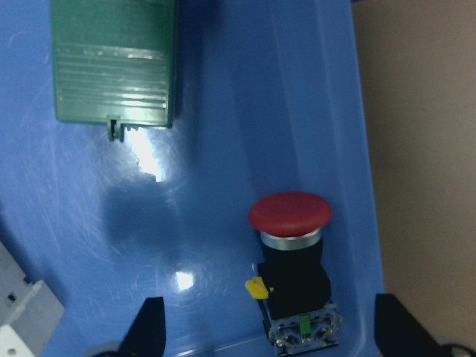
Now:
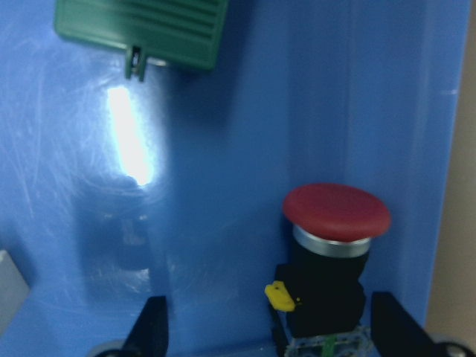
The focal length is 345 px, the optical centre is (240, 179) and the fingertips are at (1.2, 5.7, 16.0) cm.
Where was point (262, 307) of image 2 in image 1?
[253, 303]
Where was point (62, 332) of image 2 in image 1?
[93, 340]
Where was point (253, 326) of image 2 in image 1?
[248, 319]
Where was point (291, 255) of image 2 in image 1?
[266, 255]
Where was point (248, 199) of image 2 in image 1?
[224, 215]
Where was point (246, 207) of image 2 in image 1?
[224, 222]
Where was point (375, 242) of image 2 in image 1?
[325, 232]
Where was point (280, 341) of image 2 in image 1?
[267, 326]
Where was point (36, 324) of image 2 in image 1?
[73, 336]
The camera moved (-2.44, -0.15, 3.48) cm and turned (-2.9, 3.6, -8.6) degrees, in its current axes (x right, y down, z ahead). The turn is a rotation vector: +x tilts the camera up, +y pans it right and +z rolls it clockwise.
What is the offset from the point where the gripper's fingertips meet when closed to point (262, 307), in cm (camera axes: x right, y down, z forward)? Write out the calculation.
Match in image 1: (253, 303)
Lens distortion: small
Without the rotation = (253, 303) rotated by (2.9, -3.6, 8.6) degrees = (214, 283)
Disparity in x = 214 - 262 = -48 px
Pixels from centre = 214 - 240 = -26 px
Depth = (focal length × move right - pixels from centre × move ahead) / disparity = (345 × (-2.44) - (-26) × 3.48) / (-48) = (-841.8 - (-90.48)) / (-48) = -751.32 / (-48) = 15.7 cm
Right of the camera = (x - centre x) × depth / focal length = (262 - 240) × 15.7 / 345 = 1.0 cm
Down from the camera = (y - centre y) × depth / focal length = (307 - 179) × 15.7 / 345 = 5.8 cm
From the fingertips = (right, down, depth) - fingertips = (1.0, 5.8, 15.7) - (1.2, 5.7, 16.0) = (-0.2, 0.1, -0.3) cm
If I closed now, would that point be between the fingertips? yes
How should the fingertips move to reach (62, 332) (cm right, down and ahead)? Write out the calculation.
Match in image 1: (93, 340)
Lens distortion: small
Without the rotation = (93, 340) rotated by (2.9, -3.6, 8.6) degrees = (48, 298)
Disparity in y = 298 - 332 = -34 px
Pixels from centre = 298 - 179 = 119 px
Depth = (focal length × move down - pixels from centre × move ahead) / disparity = (345 × (-0.15) - 119 × 3.48) / (-34) = (-51.75 - 414.12) / (-34) = -465.87 / (-34) = 13.7 cm
Right of the camera = (x - centre x) × depth / focal length = (62 - 240) × 13.7 / 345 = -7.1 cm
Down from the camera = (y - centre y) × depth / focal length = (332 - 179) × 13.7 / 345 = 6.1 cm
From the fingertips = (right, down, depth) - fingertips = (-7.1, 6.1, 13.7) - (1.2, 5.7, 16.0) = (-8.3, 0.4, -2.3) cm
If I closed now, would that point be between the fingertips? no
